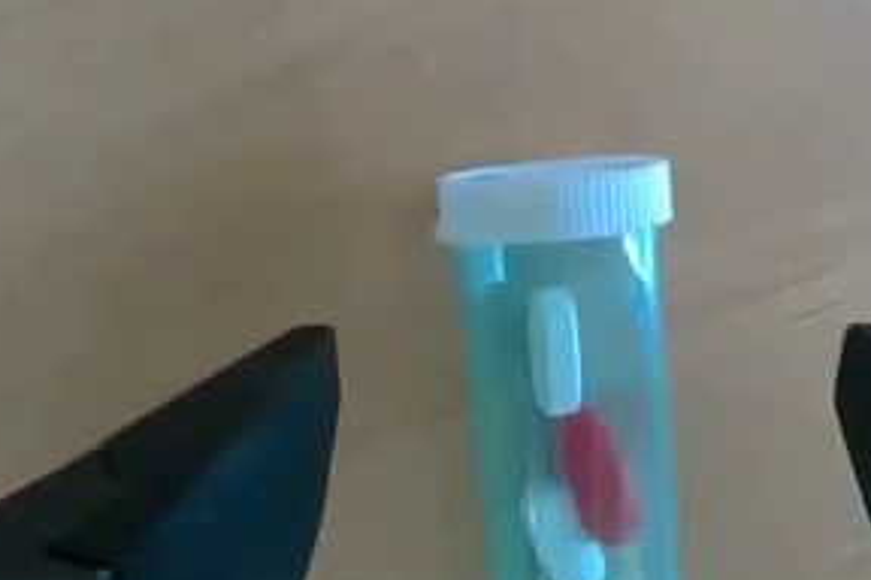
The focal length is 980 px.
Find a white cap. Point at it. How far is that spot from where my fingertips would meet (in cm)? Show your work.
Where the fingertips would meet: pixel (583, 377), depth ≈ 11.0 cm
White cap: pixel (554, 197), depth ≈ 10.6 cm
Forward = object depth − fingertip depth = 10.6 − 11.0 = -0.4 cm
Right of the fingertips ≈ -0.3 cm
Down from the fingertips ≈ -2.0 cm
Distance = √(forward² + right² + down²) = √((-0.4)² + (-0.3)² + (-2.0)²) = 2.1 cm
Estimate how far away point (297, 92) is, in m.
0.12
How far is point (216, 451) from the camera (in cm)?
7.6
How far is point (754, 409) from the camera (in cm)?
13.6
